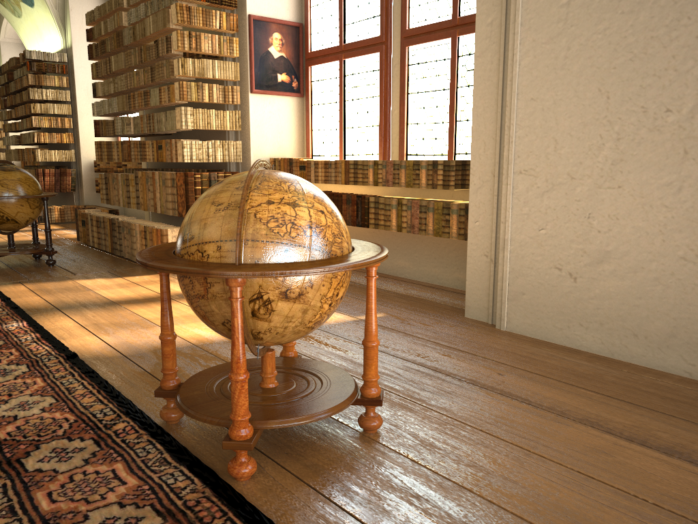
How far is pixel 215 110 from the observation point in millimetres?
7870

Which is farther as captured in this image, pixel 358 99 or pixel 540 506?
pixel 358 99

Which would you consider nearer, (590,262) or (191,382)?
(191,382)

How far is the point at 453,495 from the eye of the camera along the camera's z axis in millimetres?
2632

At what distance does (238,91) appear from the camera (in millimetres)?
8038

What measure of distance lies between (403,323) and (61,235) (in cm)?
887

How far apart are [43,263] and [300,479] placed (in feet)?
23.8

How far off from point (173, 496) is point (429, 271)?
5.00 meters

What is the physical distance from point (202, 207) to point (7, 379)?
214 cm

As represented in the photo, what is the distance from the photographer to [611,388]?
152 inches

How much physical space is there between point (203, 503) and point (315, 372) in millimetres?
1097

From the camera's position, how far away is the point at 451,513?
8.20 feet

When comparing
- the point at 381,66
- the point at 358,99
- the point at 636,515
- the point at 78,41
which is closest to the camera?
the point at 636,515

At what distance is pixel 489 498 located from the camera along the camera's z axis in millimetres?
2613

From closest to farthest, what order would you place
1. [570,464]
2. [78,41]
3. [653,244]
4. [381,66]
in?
1. [570,464]
2. [653,244]
3. [381,66]
4. [78,41]

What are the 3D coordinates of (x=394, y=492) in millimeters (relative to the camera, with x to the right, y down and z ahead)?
(199, 959, 2659)

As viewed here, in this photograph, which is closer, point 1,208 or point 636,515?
point 636,515

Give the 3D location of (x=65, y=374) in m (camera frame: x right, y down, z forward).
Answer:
(-1.90, 0.67, 4.05)

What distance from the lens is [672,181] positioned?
4.00 meters

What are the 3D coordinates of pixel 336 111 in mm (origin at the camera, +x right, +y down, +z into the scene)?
(-170, -2191, 8154)

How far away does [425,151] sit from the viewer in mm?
6982

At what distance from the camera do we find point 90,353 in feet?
15.0

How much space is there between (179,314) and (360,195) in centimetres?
257
